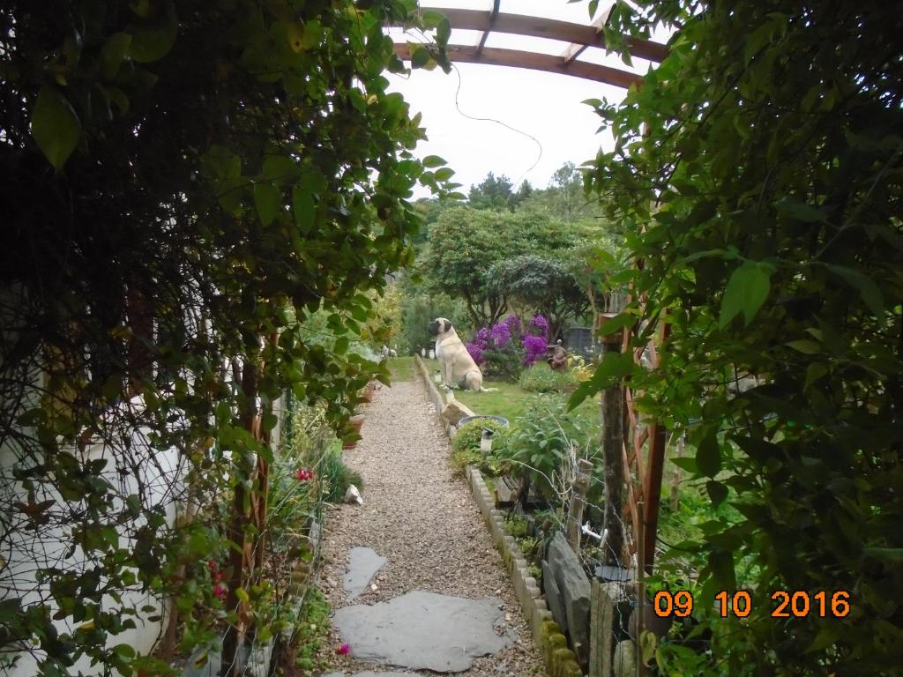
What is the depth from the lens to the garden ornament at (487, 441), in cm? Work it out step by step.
Opposite edges: (488, 428), (485, 455)
Physical size across the view ≈ 34.6 cm
Size in the image = √((488 − 485)² + (455 − 428)²) = 27 px
Focal length ≈ 610 px
Depth = focal length × physical size ÷ size in the image = 610 × 34.6 ÷ 27 = 781.7 cm
